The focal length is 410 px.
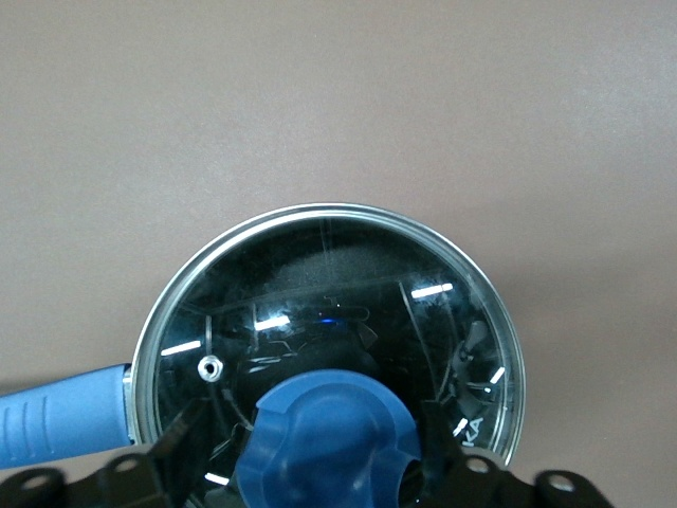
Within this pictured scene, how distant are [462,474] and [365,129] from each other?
0.679 ft

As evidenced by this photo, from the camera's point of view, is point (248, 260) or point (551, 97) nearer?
point (248, 260)

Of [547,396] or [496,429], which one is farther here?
[547,396]

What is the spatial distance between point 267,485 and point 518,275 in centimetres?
20.4

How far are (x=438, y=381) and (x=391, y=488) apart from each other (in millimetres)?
59

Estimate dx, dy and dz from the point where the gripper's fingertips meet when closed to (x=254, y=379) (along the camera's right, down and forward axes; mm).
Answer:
(-26, -12, 6)

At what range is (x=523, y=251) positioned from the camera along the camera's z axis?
0.267 meters

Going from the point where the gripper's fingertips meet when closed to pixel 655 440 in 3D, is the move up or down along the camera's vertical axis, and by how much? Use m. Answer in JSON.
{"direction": "down", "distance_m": 0.061}

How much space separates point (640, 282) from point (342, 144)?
0.217 metres

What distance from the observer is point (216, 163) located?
10.11 inches

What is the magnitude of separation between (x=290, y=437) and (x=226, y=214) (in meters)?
0.161

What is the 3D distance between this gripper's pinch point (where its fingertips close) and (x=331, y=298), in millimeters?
49

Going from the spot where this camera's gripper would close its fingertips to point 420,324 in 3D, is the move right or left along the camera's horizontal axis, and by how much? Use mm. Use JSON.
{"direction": "right", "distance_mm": 46}

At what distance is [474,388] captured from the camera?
0.183 meters

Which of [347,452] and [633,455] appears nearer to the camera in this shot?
[347,452]

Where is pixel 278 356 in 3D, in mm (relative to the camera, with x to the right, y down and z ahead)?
(-27, 41, 172)

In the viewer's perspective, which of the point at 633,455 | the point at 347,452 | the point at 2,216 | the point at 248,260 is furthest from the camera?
the point at 633,455

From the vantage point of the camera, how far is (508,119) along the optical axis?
10.30 inches

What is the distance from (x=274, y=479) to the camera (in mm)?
134

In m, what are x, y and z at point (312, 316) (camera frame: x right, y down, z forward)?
(-0.013, 0.025, 0.180)

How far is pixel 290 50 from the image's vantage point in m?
0.255

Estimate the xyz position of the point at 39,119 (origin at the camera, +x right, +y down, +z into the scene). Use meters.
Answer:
(-0.187, -0.086, 0.252)

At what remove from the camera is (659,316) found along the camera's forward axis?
27.2 centimetres

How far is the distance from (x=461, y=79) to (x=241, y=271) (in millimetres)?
188

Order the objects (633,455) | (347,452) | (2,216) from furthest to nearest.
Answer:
(633,455) > (2,216) > (347,452)

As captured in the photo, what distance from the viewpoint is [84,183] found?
0.836 feet

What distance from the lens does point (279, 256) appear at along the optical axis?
0.604 ft
